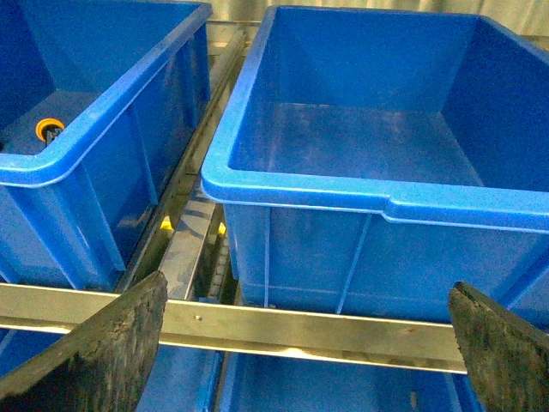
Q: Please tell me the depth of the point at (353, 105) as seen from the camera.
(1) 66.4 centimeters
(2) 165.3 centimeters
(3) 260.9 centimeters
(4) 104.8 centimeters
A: 1
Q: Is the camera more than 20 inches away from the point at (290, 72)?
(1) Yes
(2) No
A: 1
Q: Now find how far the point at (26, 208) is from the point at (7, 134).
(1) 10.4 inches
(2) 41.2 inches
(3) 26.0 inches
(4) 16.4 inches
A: 4
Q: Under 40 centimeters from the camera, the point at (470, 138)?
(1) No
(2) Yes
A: 1
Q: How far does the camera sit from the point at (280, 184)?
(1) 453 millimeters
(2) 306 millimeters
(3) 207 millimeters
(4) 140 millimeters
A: 3
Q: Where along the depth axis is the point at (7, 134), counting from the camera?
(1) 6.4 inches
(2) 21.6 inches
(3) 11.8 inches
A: 2
